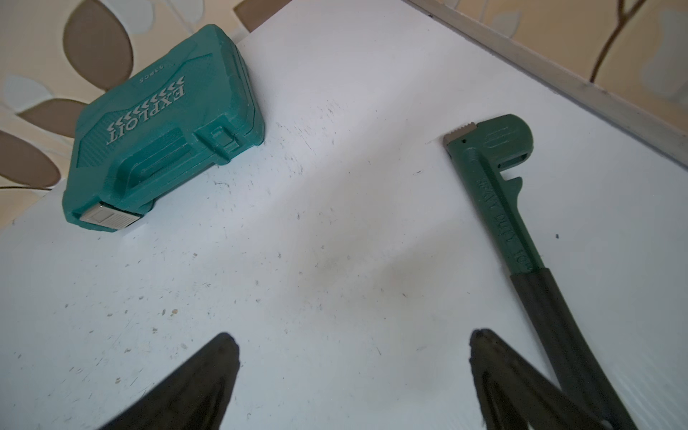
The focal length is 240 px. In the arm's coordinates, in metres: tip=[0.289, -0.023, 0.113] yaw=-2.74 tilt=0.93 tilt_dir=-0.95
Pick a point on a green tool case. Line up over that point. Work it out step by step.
Green tool case: at (173, 123)
Where the gripper would land: (395, 341)
Gap right in the image ≈ -0.234 m
Gap up in the image ≈ 0.210 m
Image right, in the arm's axes = (cos(yaw), sin(yaw)) = (cos(-2.74), sin(-2.74)) = (-0.920, -0.391)
Image up, in the arm's axes = (-sin(yaw), cos(yaw)) = (0.391, -0.920)
Move = gap right · image right + gap up · image up = -0.234 · (-0.920, -0.391) + 0.210 · (0.391, -0.920) = (0.297, -0.102) m
Target = tip + move = (0.289, -0.023) + (0.297, -0.102) = (0.586, -0.125) m
Length of the move = √(0.297² + (-0.102)²) = 0.314 m
Lined up to begin with (within 0.02 m)? 0.314 ≥ 0.02, so no
